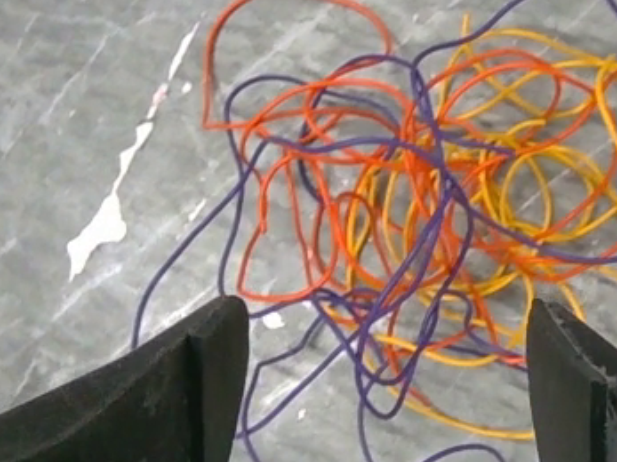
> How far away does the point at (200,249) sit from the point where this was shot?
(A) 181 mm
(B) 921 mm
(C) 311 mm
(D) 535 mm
C
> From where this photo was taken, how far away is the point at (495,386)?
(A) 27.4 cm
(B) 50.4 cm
A
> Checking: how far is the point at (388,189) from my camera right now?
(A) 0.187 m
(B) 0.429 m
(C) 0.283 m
C
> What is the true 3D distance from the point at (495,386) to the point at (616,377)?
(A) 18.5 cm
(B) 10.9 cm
A
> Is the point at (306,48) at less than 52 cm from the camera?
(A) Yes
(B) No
A
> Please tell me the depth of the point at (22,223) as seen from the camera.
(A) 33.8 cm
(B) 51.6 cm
A
